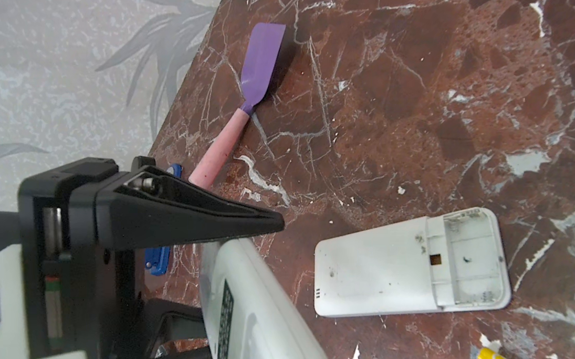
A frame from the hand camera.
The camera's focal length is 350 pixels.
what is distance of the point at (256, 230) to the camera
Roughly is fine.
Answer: Approximately 16 centimeters.
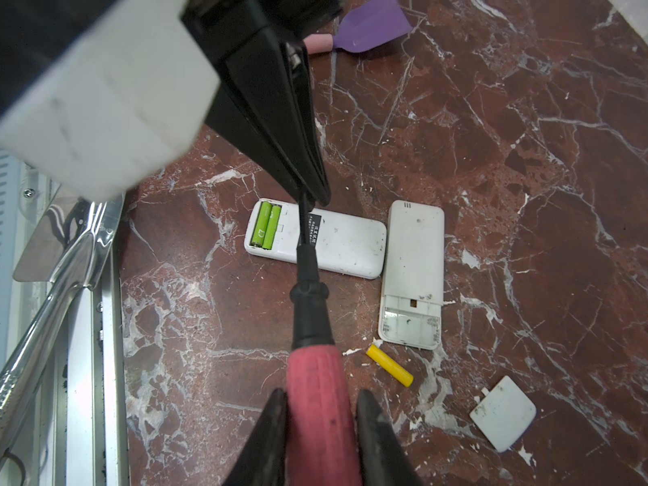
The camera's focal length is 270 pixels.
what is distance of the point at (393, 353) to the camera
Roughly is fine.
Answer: Approximately 25 centimeters.
